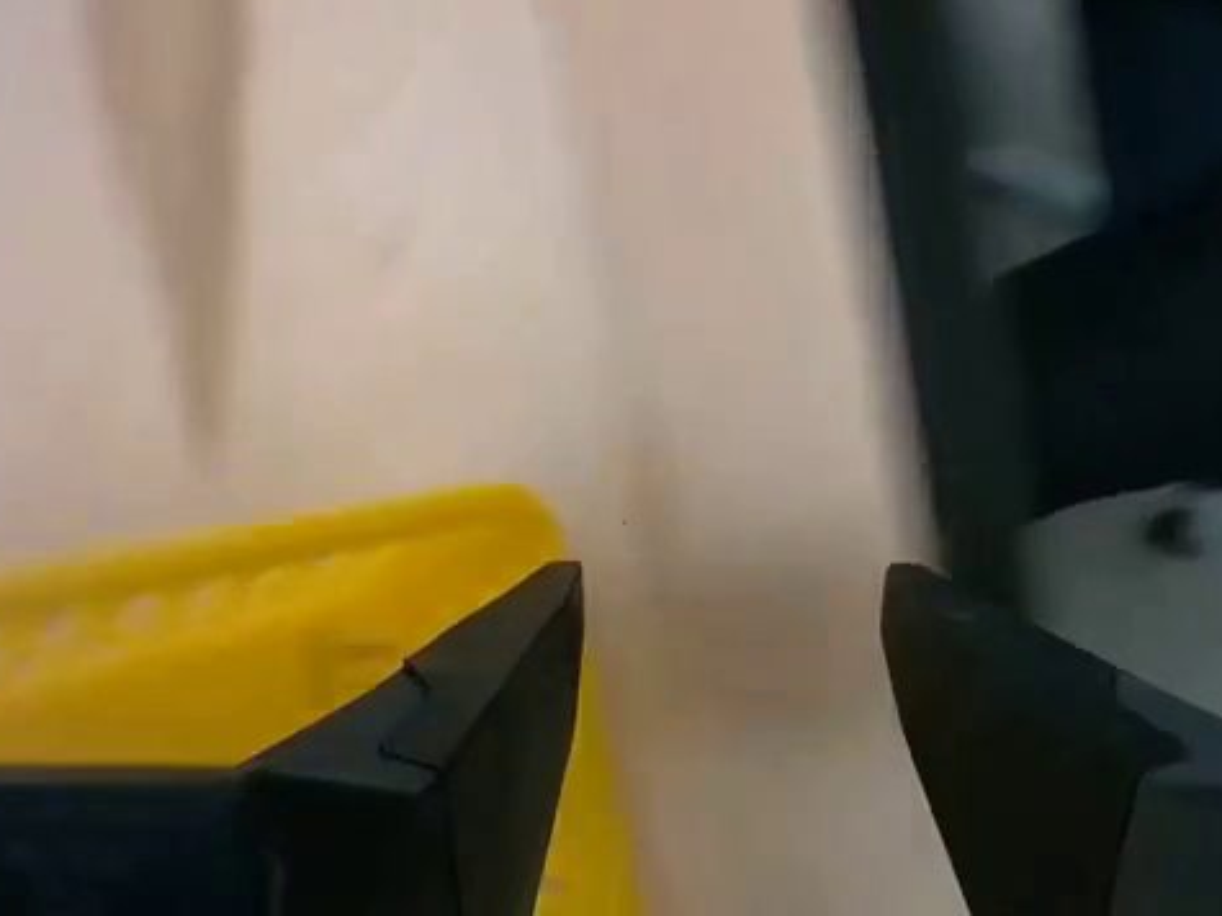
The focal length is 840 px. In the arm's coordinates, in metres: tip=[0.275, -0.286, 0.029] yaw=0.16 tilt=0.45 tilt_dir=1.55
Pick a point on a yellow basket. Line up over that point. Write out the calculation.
Yellow basket: pixel (163, 654)
Spot straight below the gripper: (703, 587)
Gap right in the image ≈ -0.090 m
Gap up in the image ≈ -0.010 m
Image right, in the arm's axes = (cos(yaw), sin(yaw)) = (cos(0.16), sin(0.16)) = (0.987, 0.159)
Image up, in the arm's axes = (-sin(yaw), cos(yaw)) = (-0.159, 0.987)
Move = gap right · image right + gap up · image up = -0.090 · (0.987, 0.159) + (-0.010) · (-0.159, 0.987) = (-0.087, -0.024) m
Goal = tip + move = (0.275, -0.286) + (-0.087, -0.024) = (0.188, -0.310) m
Distance to move = √((-0.087)² + (-0.024)²) = 0.090 m
Lined up before moving (within 0.02 m)? 0.090 ≥ 0.02, so no
